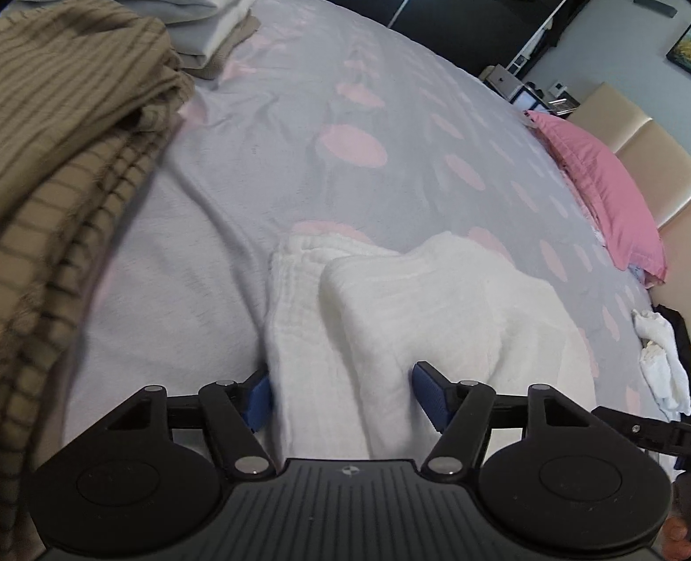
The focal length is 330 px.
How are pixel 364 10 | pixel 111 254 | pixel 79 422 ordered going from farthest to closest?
pixel 364 10 → pixel 111 254 → pixel 79 422

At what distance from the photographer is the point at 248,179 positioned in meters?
0.207

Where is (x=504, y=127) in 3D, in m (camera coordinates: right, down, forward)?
(0.465, -0.455, 0.813)

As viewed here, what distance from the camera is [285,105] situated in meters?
0.288

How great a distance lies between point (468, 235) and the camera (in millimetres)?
306

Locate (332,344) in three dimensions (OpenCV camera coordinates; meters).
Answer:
(-0.006, 0.027, 0.137)

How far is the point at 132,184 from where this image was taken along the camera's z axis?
137 millimetres

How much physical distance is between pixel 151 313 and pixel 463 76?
1.357 metres

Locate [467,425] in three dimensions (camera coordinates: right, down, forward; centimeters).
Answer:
(3.1, 3.6, 7.3)

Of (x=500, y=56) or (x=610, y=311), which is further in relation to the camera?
(x=500, y=56)

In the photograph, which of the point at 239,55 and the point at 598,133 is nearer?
the point at 239,55

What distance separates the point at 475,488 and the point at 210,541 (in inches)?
1.96

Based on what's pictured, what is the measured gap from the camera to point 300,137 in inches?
10.42

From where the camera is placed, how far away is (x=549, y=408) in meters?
0.079

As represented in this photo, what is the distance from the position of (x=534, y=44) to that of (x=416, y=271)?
2736mm

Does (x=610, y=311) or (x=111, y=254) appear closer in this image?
(x=111, y=254)

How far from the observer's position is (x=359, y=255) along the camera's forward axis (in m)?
0.173

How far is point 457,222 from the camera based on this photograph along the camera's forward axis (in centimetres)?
31.1

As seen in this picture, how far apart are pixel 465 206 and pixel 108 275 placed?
0.334 m

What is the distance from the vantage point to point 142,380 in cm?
12.0

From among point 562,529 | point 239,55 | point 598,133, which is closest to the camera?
point 562,529

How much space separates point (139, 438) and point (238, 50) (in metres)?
0.439

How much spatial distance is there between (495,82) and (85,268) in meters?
2.260
